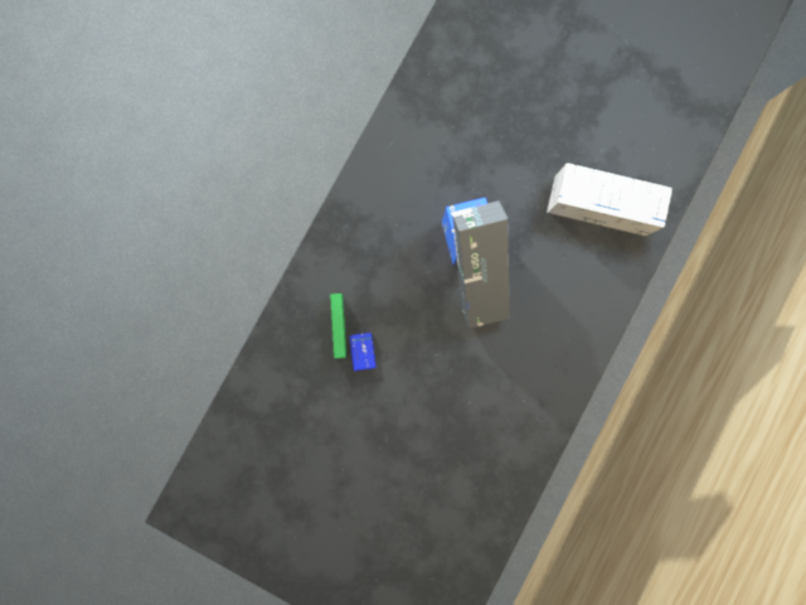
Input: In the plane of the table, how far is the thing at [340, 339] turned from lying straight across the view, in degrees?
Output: 86
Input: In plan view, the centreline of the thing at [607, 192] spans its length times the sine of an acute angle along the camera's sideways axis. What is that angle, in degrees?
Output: 76
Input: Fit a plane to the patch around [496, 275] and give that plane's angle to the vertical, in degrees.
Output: 37
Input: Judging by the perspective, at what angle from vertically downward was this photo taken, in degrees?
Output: 4
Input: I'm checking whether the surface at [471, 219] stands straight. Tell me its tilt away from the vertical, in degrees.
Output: 53
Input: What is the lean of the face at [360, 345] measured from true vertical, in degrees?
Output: 90
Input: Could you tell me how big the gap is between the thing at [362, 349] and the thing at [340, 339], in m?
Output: 0.008
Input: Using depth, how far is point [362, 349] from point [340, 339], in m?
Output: 0.037
